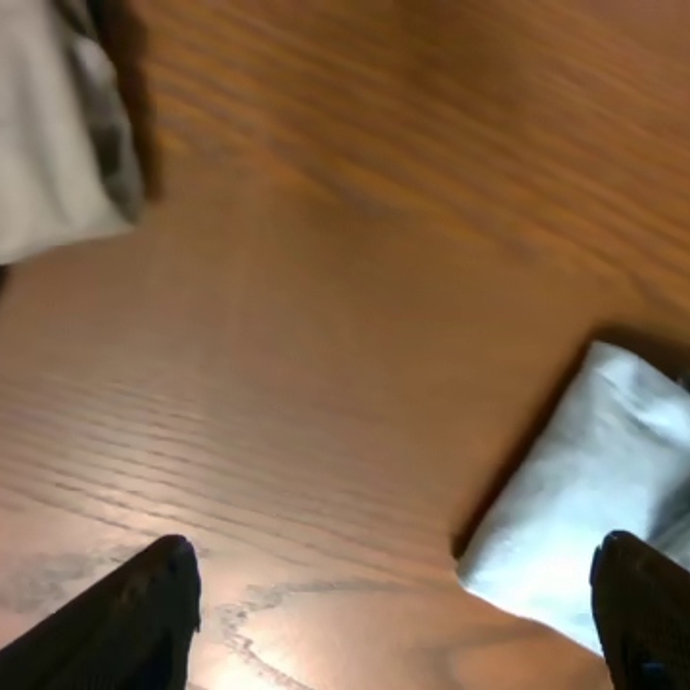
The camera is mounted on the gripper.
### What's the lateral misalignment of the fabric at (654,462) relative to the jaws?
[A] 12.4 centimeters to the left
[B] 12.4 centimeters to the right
B

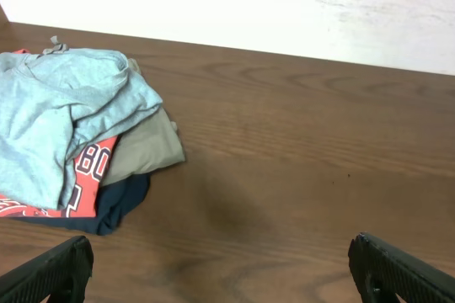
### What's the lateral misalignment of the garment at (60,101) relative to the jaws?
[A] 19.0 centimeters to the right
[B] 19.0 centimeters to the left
B

